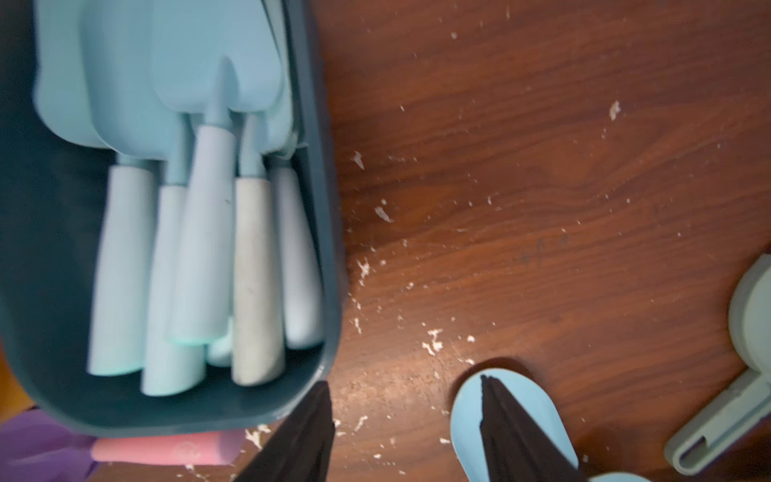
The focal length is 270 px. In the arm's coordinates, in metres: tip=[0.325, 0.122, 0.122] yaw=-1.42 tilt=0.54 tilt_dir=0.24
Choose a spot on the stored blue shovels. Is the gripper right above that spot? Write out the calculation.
Stored blue shovels: pixel (200, 233)
Spot straight below the gripper: (404, 328)
Gap right in the image ≈ -0.106 m
Gap up in the image ≈ 0.059 m
Image right, in the arm's axes = (cos(yaw), sin(yaw)) = (cos(-1.42), sin(-1.42)) = (0.150, -0.989)
Image up, in the arm's axes = (-sin(yaw), cos(yaw)) = (0.989, 0.150)
Move = gap right × image right + gap up × image up = -0.106 × (0.150, -0.989) + 0.059 × (0.989, 0.150) = (0.042, 0.114) m
Target = tip + move = (0.325, 0.122) + (0.042, 0.114) = (0.367, 0.236) m
Distance to move = √(0.042² + 0.114²) = 0.121 m
Lined up (within 0.02 m)? 0.121 ≥ 0.02, so no
